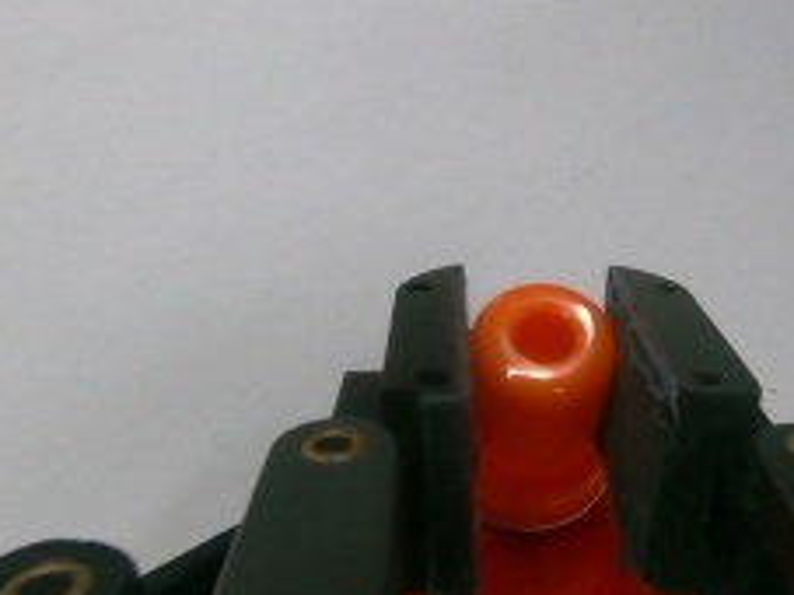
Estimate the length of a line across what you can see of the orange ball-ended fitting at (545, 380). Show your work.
True span ≈ 3.2 cm
Edge pixels: (545, 285), (545, 526)
Apparent span = 526 - 285 = 241 px
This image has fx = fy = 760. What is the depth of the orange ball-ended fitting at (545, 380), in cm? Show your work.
Depth = focal length * true span / apparent span = 760 * 3.2 / 241 = 10.1 cm
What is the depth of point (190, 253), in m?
0.157
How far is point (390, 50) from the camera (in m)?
0.195
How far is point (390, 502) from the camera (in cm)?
6.5
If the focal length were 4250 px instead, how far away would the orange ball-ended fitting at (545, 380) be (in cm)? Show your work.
Depth = focal length * true span / apparent span = 4250 * 3.2 / 241 = 56.4 cm
